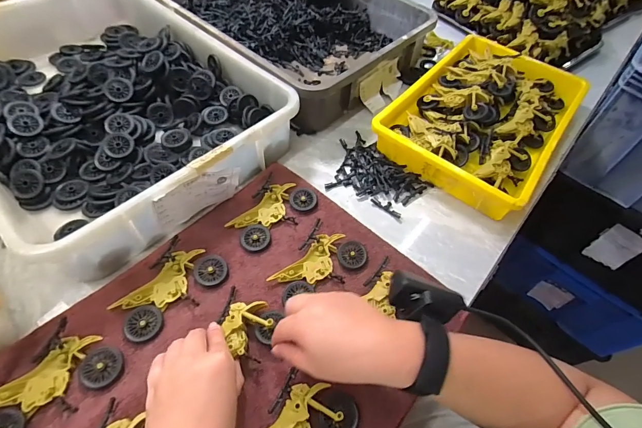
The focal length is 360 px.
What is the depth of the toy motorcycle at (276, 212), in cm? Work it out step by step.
Endpoints: (242, 248), (311, 189)
Physical span ≈ 12.2 cm
Apparent span = √((311 - 242)² + (248 - 189)²) = 91 px
Distance from the camera = focal length · physical span / apparent span = 360 · 12.2 / 91 = 48.3 cm
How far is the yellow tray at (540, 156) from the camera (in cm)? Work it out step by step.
Endpoints: (373, 117), (529, 200)
Physical span ≈ 30.4 cm
Apparent span = √((529 - 373)² + (200 - 117)²) = 177 px
Distance from the camera = focal length · physical span / apparent span = 360 · 30.4 / 177 = 61.8 cm
